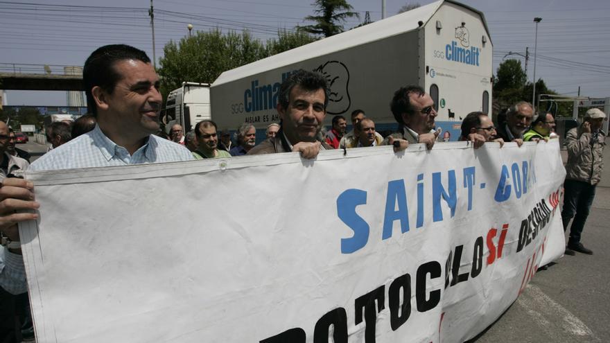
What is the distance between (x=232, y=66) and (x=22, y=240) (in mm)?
27459

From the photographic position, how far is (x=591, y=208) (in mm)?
7691

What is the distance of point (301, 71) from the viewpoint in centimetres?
223

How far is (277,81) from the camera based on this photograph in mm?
8414

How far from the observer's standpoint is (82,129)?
3.52 meters

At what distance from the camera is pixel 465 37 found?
652 cm

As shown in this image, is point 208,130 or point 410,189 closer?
point 410,189

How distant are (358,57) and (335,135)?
151 cm

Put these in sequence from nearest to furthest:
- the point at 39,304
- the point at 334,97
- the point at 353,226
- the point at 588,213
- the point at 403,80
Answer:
the point at 39,304 < the point at 353,226 < the point at 588,213 < the point at 403,80 < the point at 334,97

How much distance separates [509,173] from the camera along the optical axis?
10.2 ft

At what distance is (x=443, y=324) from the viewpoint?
8.15 feet

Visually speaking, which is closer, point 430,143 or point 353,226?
point 353,226

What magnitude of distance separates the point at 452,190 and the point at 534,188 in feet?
5.24

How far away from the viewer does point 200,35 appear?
1073 inches

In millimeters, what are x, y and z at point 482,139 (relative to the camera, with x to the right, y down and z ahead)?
(1244, -223, 2729)

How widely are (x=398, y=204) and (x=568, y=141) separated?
4465mm

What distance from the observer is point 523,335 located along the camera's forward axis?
3.01 meters

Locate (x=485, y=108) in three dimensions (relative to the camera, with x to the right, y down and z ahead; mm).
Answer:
(3284, -1147, 7090)

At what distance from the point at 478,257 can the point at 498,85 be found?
6066 cm

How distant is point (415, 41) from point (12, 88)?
1835 inches

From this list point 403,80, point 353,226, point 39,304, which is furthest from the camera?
point 403,80

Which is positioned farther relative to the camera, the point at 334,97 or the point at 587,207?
the point at 334,97

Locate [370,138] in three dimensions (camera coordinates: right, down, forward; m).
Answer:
(0.83, -0.42, 4.97)
